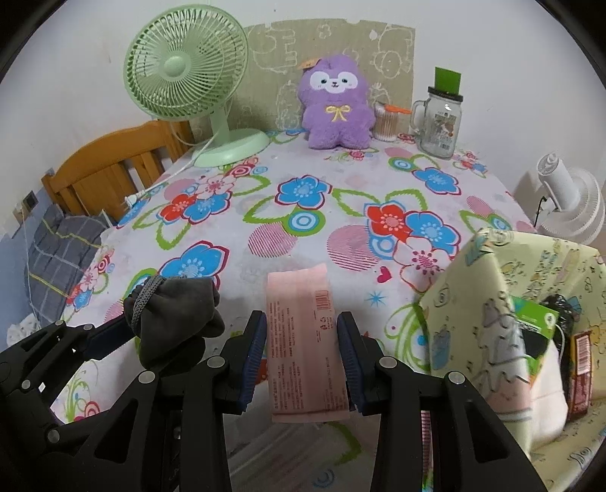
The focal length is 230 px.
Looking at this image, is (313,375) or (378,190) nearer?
(313,375)

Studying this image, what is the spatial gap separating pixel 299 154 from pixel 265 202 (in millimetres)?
155

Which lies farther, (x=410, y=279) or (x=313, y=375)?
(x=410, y=279)

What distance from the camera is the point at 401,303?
0.187 m

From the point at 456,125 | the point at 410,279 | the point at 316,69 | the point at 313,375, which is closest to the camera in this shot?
the point at 313,375

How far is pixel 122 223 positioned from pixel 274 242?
292mm

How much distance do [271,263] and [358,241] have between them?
92 millimetres

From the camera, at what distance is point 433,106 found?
0.312 metres

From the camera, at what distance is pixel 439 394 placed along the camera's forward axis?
61mm

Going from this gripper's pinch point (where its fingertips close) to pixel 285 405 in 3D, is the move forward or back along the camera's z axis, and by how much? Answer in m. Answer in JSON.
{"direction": "back", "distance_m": 0.029}

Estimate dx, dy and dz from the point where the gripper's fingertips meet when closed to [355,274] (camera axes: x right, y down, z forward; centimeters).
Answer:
(4.9, -2.3, 8.2)

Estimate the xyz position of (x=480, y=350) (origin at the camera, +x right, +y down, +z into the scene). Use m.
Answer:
(0.086, 0.043, 0.081)

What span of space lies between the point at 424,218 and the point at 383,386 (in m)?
0.242

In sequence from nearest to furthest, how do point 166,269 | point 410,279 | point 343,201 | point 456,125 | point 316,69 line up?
point 410,279
point 166,269
point 343,201
point 456,125
point 316,69

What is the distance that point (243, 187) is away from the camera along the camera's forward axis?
331mm

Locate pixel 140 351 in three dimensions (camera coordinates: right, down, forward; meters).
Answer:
(-0.085, 0.049, 0.095)

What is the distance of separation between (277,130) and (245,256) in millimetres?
414

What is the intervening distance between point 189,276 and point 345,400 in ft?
0.646

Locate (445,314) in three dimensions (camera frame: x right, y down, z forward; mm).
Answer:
(94, 36, 128)

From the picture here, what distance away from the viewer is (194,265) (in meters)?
0.235

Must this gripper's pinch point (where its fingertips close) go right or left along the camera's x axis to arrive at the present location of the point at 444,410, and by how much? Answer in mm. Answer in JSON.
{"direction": "right", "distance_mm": 47}

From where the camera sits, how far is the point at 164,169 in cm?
59.9

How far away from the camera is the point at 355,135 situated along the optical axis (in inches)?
14.74

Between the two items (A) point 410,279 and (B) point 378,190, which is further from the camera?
(B) point 378,190

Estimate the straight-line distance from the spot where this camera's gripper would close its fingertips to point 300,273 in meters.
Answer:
0.033

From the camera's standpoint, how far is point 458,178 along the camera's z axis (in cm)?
32.2

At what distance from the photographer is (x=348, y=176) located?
32.8cm
